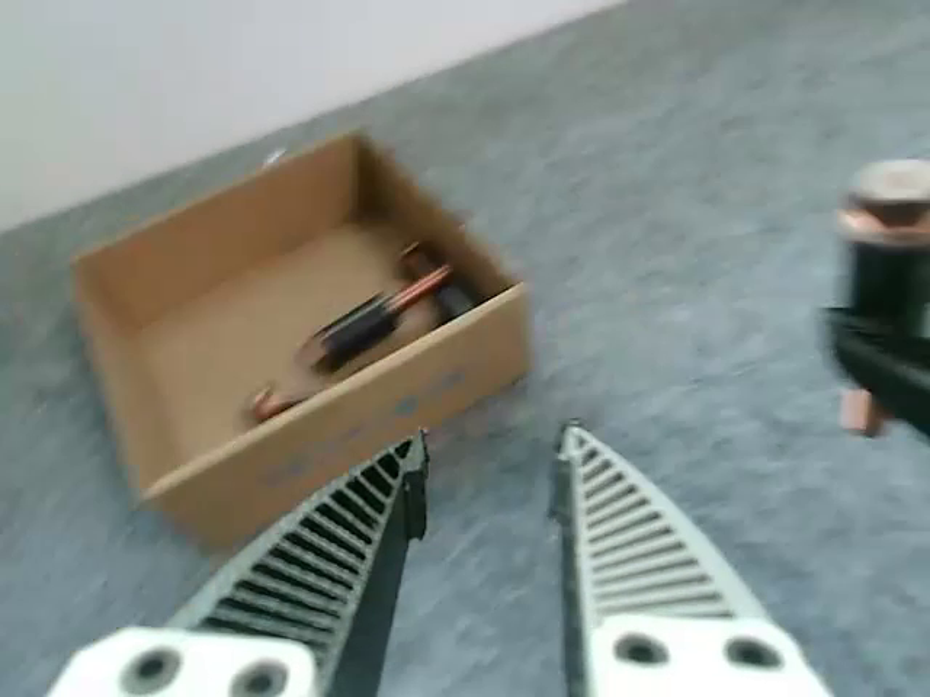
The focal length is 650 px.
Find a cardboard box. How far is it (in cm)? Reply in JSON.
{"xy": [198, 305], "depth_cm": 33.5}
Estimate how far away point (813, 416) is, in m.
0.247
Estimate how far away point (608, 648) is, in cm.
7.7
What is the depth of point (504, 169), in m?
0.374
